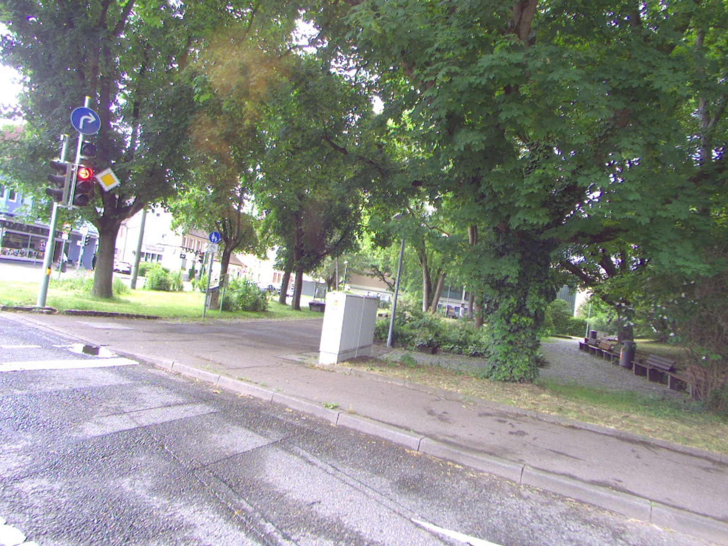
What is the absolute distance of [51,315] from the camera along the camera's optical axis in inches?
416

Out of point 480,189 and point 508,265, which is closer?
point 480,189

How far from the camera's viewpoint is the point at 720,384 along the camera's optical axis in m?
7.75

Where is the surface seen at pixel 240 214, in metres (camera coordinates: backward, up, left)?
(-30.55, 3.80, 8.39)

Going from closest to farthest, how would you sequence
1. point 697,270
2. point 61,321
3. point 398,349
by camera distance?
point 697,270, point 61,321, point 398,349

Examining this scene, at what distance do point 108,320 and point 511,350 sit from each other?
31.6 ft

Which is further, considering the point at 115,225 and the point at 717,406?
the point at 115,225

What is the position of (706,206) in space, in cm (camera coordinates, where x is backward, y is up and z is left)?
(-674, 96, -515)

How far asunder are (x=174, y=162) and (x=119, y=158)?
1.62m

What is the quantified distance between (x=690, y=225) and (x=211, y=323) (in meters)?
13.0

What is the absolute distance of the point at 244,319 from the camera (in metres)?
17.7

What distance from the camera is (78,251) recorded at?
149 ft

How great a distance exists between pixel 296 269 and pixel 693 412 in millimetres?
21946

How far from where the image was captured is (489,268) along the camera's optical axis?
25.8ft

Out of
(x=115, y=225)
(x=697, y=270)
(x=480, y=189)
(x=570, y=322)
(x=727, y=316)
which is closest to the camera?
(x=697, y=270)

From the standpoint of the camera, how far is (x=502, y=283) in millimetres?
8761

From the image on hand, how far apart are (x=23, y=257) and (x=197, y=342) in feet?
128

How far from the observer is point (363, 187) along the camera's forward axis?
32.5 feet

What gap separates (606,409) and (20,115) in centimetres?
1824

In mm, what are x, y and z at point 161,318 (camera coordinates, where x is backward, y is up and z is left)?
(-13596, -1324, 6132)

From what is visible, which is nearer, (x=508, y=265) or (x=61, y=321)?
(x=508, y=265)

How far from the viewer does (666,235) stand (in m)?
6.19

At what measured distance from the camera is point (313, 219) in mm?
24303
